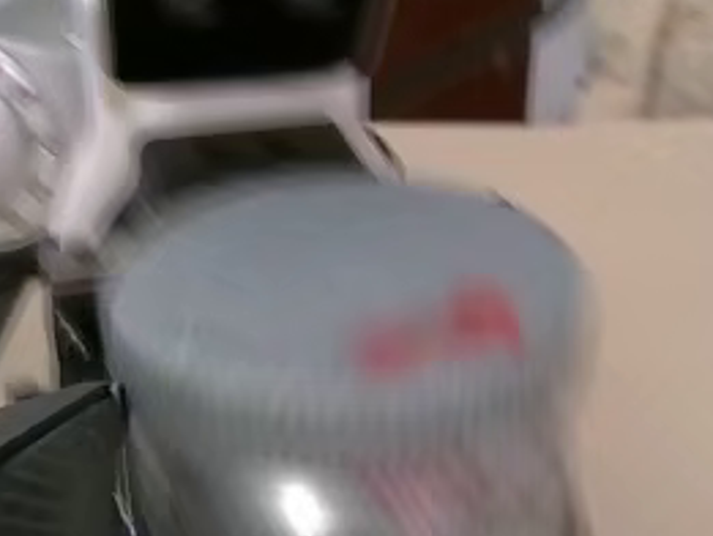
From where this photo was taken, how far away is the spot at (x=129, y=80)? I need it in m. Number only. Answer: 0.172
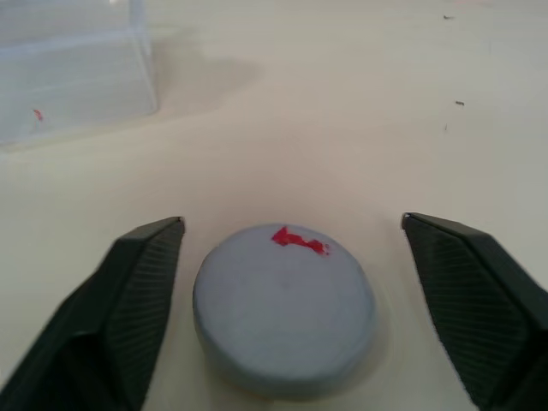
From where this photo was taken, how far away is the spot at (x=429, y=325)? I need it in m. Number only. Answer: 0.090
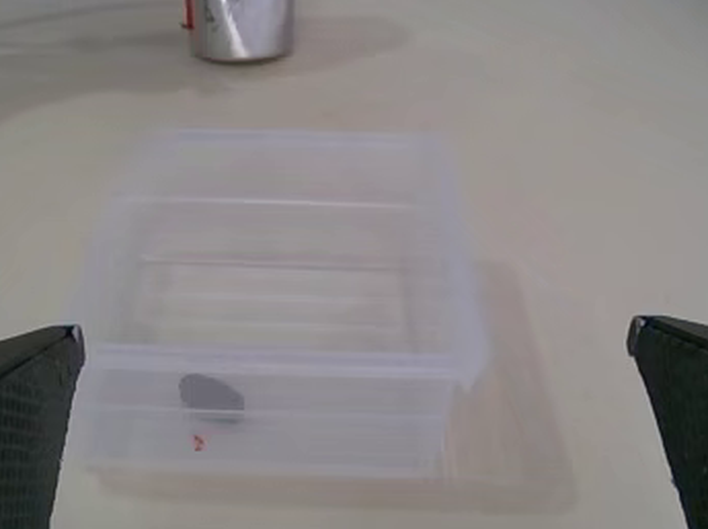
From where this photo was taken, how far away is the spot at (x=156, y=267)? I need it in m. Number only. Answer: 0.281
